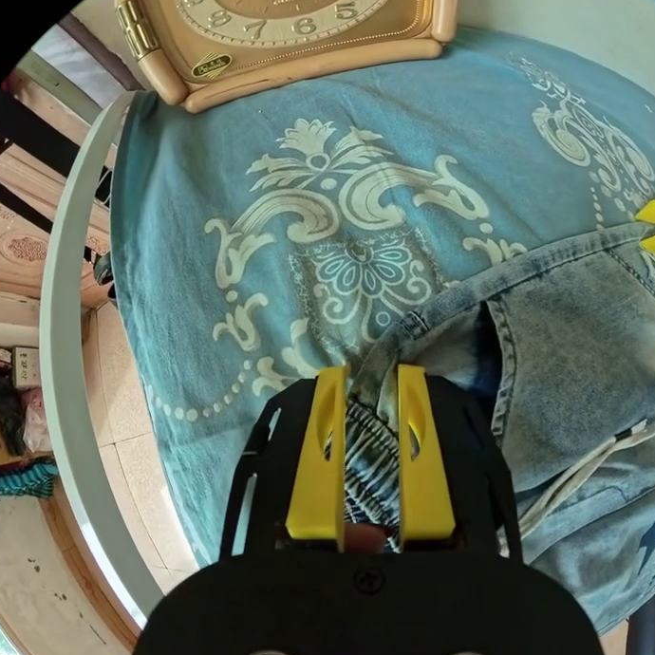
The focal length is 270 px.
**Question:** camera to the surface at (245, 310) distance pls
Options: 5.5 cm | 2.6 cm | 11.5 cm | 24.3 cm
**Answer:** 24.3 cm

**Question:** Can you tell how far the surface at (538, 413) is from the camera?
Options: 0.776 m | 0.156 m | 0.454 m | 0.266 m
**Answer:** 0.156 m

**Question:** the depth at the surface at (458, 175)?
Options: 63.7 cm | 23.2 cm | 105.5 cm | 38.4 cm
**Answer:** 23.2 cm

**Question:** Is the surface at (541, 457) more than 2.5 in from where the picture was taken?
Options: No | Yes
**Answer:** Yes

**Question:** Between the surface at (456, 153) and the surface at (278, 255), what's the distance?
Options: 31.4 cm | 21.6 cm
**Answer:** 21.6 cm

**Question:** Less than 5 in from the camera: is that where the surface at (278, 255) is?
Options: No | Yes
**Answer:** No

